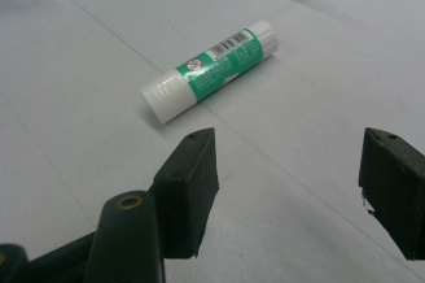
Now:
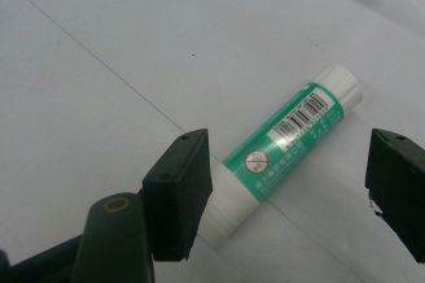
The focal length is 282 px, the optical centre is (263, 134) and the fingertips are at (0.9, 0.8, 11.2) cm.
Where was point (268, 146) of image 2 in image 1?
[204, 57]
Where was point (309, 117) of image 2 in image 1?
[234, 43]
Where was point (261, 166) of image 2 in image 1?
[196, 67]
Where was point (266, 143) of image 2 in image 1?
[203, 56]
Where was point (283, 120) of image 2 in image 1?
[217, 44]
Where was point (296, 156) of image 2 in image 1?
[223, 66]
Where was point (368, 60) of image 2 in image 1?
[293, 30]
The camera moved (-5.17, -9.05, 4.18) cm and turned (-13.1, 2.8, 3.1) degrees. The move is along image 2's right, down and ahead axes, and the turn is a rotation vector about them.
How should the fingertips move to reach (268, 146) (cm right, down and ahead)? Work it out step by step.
Match in image 1: (204, 57)
Lens distortion: small
With the camera's turn undone = (204, 57) rotated by (13.1, -2.8, -3.1) degrees = (177, -16)
Parallax in y = -16 − 146 = -162 px
Pixels from centre = -16 − 134 = -150 px
Depth = (focal length × move down − pixels from centre × move ahead) ÷ parallax = (282 × (-9.05) − (-150) × 4.18) ÷ (-162) = (-2552.1 − (-627)) ÷ (-162) = -1925.1 ÷ (-162) = 11.9 cm
Right of the camera = (x − centre x) × depth ÷ focal length = (268 − 263) × 11.9 ÷ 282 = 0.2 cm
Down from the camera = (y − centre y) × depth ÷ focal length = (146 − 134) × 11.9 ÷ 282 = 0.5 cm
Offset = (right, down, depth) − fingertips = (0.2, 0.5, 11.9) − (0.9, 0.8, 11.2) = (-0.7, -0.3, 0.7) cm
Between the fingers? maybe
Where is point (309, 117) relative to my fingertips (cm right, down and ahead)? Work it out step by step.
Match in image 1: (234, 43)
Lens distortion: small
With the camera's turn undone = (234, 43) rotated by (13.1, -2.8, -3.1) degrees = (209, -34)
Parallax in y = -34 − 117 = -151 px
Pixels from centre = -34 − 134 = -168 px
Depth = (focal length × move down − pixels from centre × move ahead) ÷ parallax = (282 × (-9.05) − (-168) × 4.18) ÷ (-151) = (-2552.1 − (-702.24)) ÷ (-151) = -1849.86 ÷ (-151) = 12.3 cm
Right of the camera = (x − centre x) × depth ÷ focal length = (309 − 263) × 12.3 ÷ 282 = 2.0 cm
Down from the camera = (y − centre y) × depth ÷ focal length = (117 − 134) × 12.3 ÷ 282 = -0.7 cm
Offset = (right, down, depth) − fingertips = (2.0, -0.7, 12.3) − (0.9, 0.8, 11.2) = (1.1, -1.5, 1.1) cm
Between the fingers? maybe
